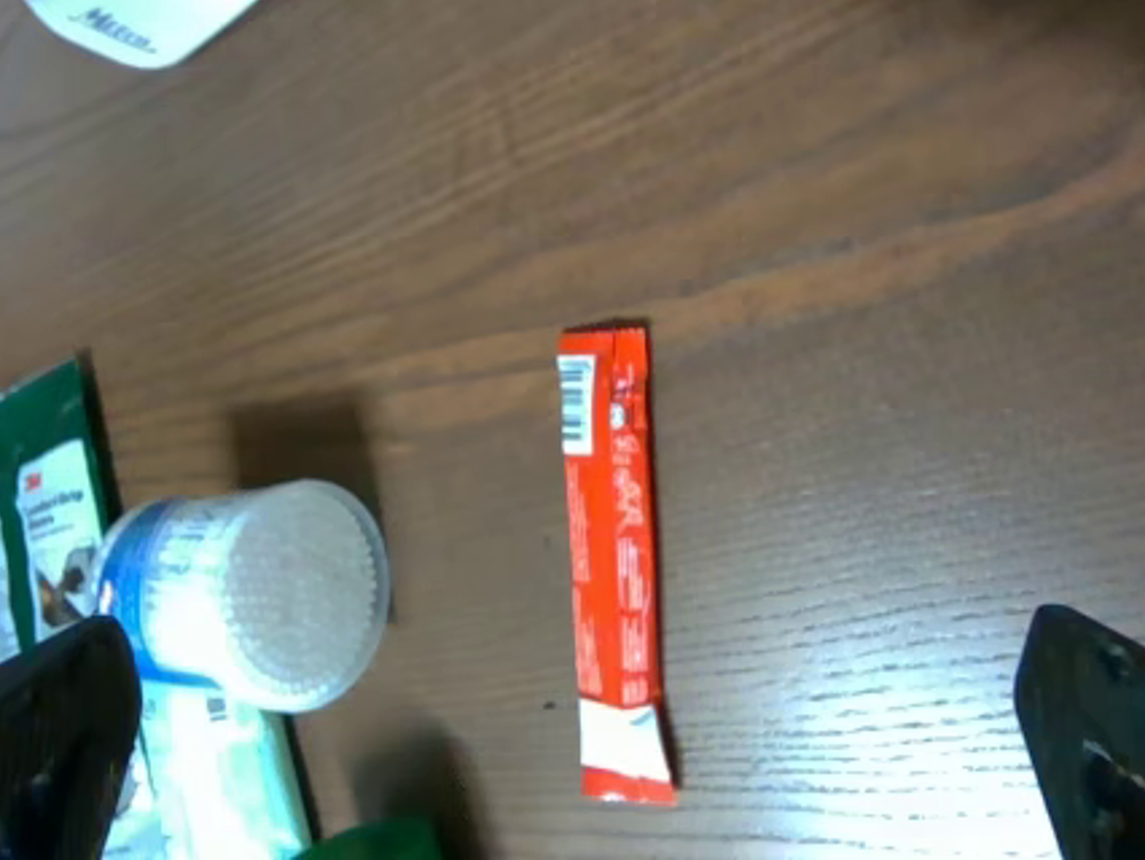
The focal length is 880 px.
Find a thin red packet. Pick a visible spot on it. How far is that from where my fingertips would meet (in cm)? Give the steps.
Where the fingertips would meet: pixel (560, 692), depth ≈ 9.5 cm
Thin red packet: pixel (603, 353), depth ≈ 28.8 cm
Forward = object depth - fingertip depth = 28.8 - 9.5 = 19.3 cm
Right of the fingertips ≈ 1.4 cm
Down from the fingertips ≈ -4.1 cm
Straight-line distance = √(forward² + right² + down²) = √(19.3² + 1.4² + (-4.1)²) = 19.8 cm
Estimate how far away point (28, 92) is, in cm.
45.7
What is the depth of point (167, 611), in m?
0.30
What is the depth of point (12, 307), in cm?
47.3
